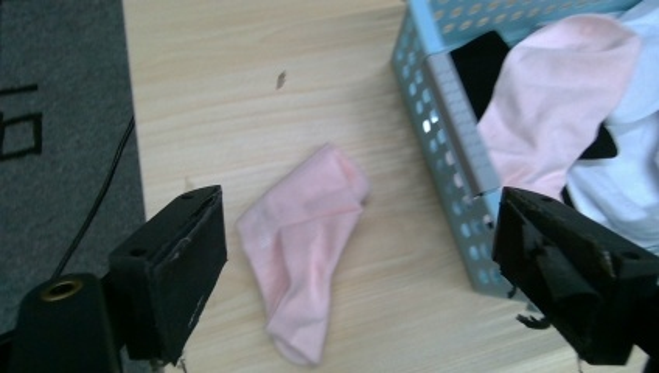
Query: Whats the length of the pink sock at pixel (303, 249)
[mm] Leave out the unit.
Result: 127
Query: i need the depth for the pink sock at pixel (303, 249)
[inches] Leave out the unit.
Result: 9.1
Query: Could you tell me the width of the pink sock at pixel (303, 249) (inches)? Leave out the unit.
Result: 2.8
